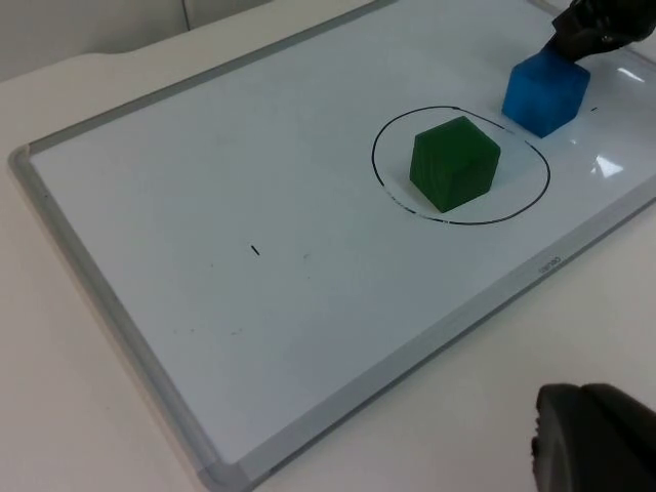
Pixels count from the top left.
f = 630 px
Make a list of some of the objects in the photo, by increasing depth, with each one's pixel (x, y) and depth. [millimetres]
green cube: [454, 163], 484 mm
whiteboard: [254, 231], 512 mm

